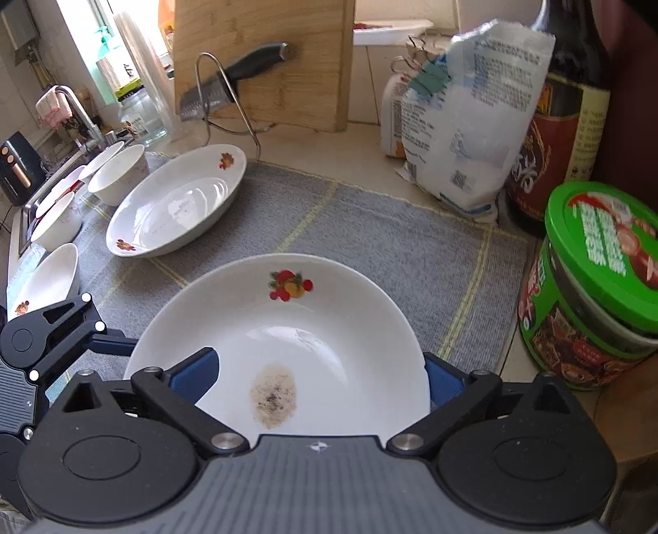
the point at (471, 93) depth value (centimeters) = 15.5
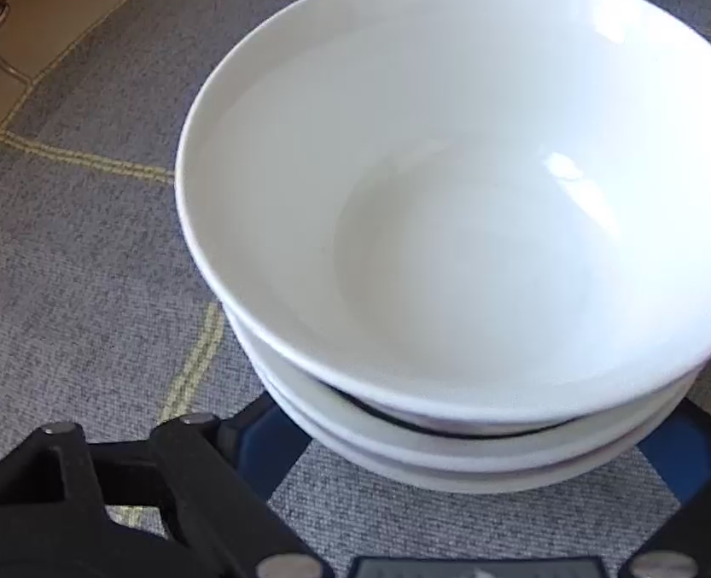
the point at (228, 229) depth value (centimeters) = 11.0
